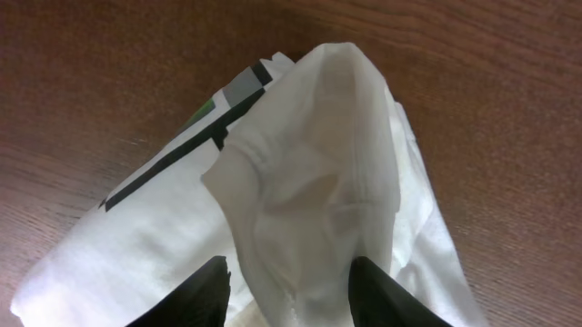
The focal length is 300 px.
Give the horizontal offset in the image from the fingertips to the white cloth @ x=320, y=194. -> For the white cloth @ x=320, y=194: 11 mm right.
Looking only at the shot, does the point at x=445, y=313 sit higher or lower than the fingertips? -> In the shot, the point at x=445, y=313 appears lower than the fingertips.
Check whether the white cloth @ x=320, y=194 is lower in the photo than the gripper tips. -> No.
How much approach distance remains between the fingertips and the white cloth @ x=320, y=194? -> The white cloth @ x=320, y=194: 16 mm.
